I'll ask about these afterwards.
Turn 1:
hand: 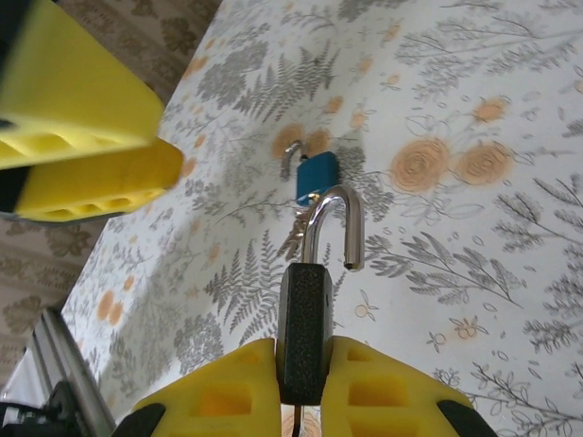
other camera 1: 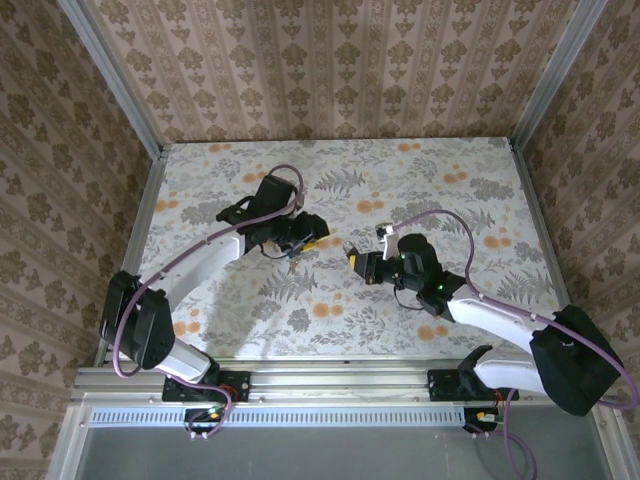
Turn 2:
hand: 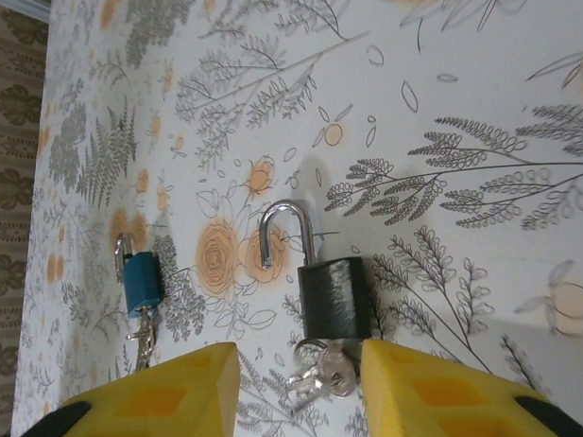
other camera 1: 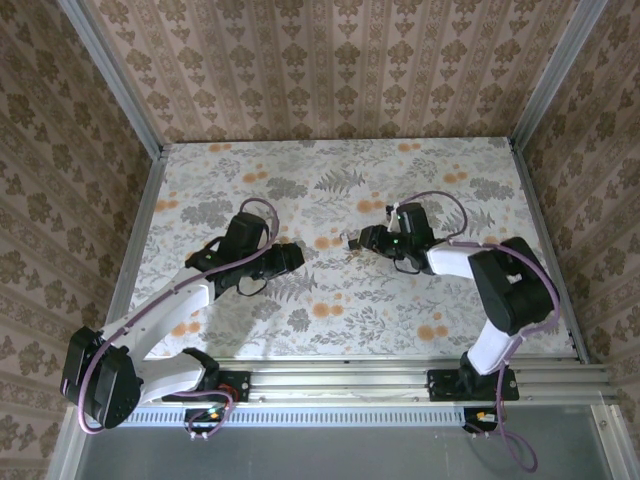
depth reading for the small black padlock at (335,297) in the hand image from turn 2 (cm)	13
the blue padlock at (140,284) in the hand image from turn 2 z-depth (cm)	24
